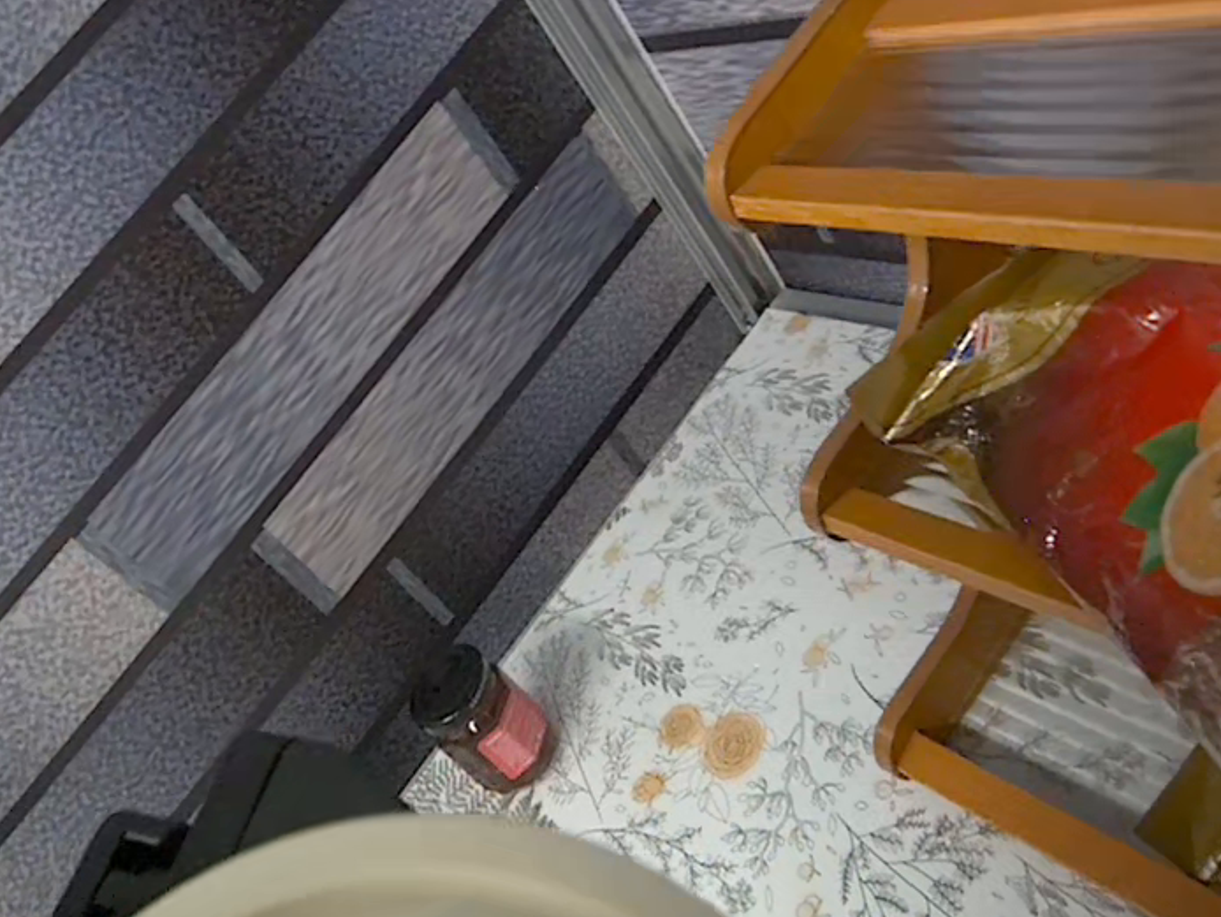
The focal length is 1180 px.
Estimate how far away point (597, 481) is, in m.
0.917
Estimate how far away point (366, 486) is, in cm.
80.8
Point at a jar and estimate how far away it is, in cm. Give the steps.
Location: (468, 704)
Opposite edges: (431, 668), (537, 774)
Size in pixels = √((537 - 431)² + (774 - 668)²) = 150 px
True size ≈ 8.9 cm
Depth = focal length × true size / size in pixels = 1180 × 8.9 / 150 = 70.0 cm
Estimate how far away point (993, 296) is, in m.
0.453
